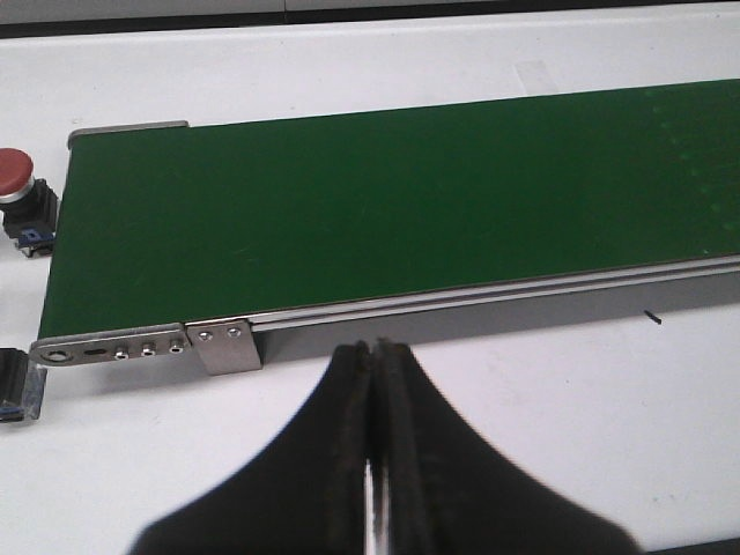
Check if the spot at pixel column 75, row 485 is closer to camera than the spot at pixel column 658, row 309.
Yes
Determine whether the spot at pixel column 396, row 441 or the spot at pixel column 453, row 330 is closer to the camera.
spot at pixel column 396, row 441
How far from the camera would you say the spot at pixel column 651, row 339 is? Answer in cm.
39.4
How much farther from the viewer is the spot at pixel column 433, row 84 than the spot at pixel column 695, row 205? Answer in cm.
16.2
